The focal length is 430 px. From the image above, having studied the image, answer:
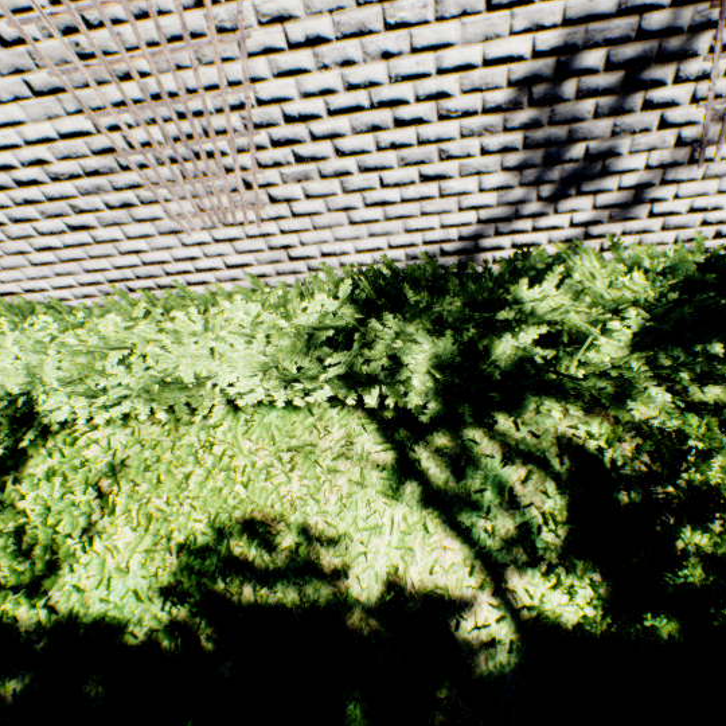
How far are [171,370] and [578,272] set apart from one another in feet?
9.65

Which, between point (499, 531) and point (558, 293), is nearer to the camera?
point (499, 531)

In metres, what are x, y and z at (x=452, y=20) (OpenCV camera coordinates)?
(0.46, -1.73, 2.28)

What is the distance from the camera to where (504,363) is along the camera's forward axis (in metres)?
2.79

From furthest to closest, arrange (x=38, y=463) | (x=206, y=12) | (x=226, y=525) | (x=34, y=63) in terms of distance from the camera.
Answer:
(x=38, y=463), (x=226, y=525), (x=34, y=63), (x=206, y=12)

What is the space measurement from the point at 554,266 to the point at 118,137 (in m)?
2.90

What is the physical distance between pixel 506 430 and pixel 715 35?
245 centimetres

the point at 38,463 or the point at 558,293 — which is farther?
the point at 38,463

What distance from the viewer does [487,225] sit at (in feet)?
10.2

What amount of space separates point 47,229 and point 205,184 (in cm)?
132

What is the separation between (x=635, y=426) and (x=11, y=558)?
4.73 m

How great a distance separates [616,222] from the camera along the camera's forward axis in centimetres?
305

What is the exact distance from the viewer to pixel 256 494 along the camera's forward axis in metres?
3.26

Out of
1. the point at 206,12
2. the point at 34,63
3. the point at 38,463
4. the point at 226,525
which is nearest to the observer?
the point at 206,12

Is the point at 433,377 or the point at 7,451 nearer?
the point at 433,377

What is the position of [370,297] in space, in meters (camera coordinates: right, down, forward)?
(0.06, -0.45, 3.10)

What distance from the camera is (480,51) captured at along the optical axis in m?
2.37

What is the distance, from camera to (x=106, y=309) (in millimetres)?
3696

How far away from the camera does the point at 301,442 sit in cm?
340

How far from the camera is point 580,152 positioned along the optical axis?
2724 millimetres

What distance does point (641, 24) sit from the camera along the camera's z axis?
89.4 inches

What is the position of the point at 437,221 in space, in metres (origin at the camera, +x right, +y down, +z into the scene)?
(0.53, -0.99, 3.08)

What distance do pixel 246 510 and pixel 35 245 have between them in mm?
2571
